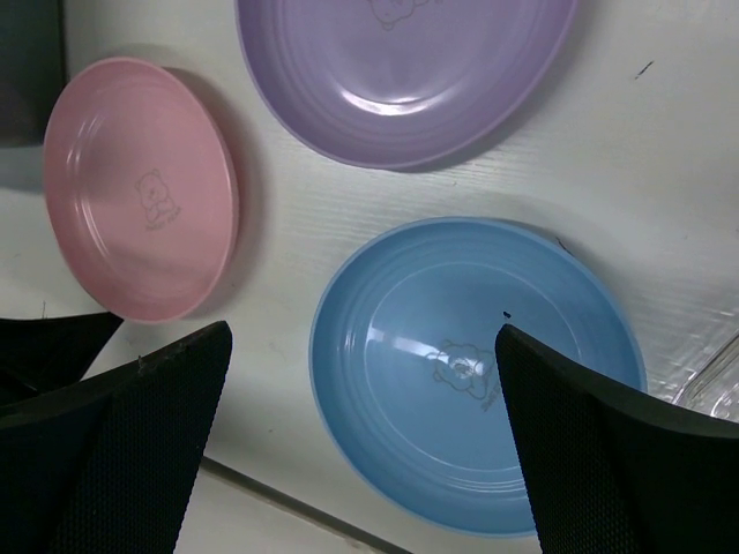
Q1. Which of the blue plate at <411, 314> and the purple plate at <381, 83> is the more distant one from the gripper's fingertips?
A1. purple plate

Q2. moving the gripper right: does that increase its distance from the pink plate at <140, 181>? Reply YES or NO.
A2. YES

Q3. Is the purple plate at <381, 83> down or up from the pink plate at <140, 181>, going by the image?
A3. up

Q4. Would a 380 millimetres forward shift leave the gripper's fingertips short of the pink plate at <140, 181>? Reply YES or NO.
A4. NO

